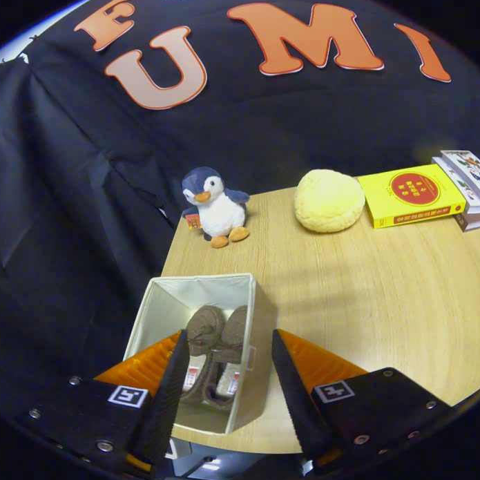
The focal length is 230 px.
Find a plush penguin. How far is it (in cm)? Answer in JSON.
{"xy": [216, 208], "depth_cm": 53.0}
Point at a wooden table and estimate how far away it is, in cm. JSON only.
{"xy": [388, 295], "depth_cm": 33.6}
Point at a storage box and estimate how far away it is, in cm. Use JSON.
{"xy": [166, 309], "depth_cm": 38.9}
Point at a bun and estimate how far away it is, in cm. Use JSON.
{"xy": [329, 200], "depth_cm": 41.6}
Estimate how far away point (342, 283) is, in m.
0.397
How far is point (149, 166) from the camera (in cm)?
82.3
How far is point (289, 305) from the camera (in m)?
0.415
